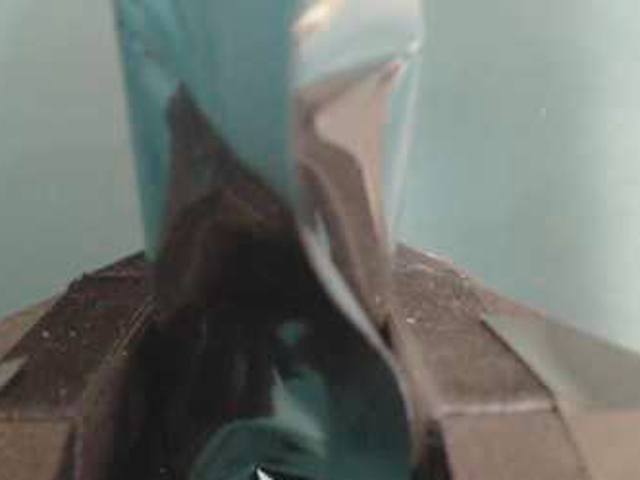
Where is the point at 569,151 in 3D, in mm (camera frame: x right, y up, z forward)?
(36, 13, 179)

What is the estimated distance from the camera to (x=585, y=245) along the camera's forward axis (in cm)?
17.1

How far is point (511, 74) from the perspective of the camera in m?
0.186

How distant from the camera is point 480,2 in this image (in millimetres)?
193

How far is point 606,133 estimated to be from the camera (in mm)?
182

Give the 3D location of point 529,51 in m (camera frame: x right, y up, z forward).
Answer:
(0.032, 0.029, 0.189)

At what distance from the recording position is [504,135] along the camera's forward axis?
7.09 inches

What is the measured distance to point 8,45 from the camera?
181 mm

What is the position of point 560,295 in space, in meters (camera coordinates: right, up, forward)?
(0.032, -0.008, 0.167)

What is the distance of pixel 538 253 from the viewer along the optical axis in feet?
0.558

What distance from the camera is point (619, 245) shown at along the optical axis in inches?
6.76

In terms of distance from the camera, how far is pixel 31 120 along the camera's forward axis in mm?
174
